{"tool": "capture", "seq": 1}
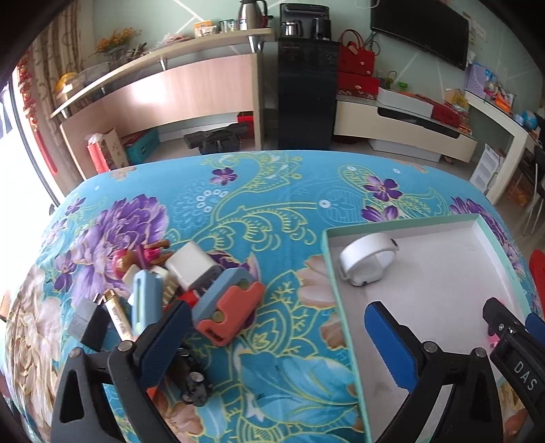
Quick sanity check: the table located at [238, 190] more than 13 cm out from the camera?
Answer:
Yes.
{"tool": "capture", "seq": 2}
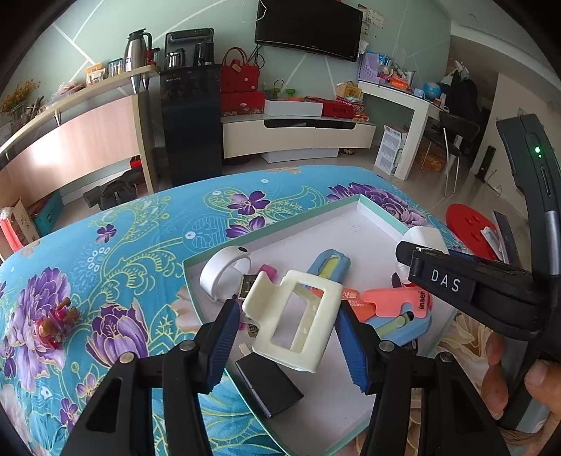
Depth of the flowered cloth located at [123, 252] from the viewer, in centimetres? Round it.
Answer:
Approx. 24 cm.
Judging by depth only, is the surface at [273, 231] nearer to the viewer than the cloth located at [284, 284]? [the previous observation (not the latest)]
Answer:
No.
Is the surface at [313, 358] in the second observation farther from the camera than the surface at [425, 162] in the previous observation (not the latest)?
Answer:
No.
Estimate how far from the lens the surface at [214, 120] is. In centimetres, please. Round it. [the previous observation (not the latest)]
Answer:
Approx. 134 cm.
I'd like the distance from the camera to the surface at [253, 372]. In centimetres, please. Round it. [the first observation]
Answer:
Approx. 15 cm.
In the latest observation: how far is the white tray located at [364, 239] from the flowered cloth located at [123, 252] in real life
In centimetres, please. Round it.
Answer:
Approx. 35 cm.
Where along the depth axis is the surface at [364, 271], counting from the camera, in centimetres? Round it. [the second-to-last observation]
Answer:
Approx. 19 cm.
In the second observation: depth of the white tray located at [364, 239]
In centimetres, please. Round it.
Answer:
Approx. 30 cm.
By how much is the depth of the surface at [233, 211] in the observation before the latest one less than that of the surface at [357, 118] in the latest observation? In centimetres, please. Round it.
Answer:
128 cm.
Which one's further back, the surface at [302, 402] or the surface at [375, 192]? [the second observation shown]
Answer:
The surface at [375, 192].
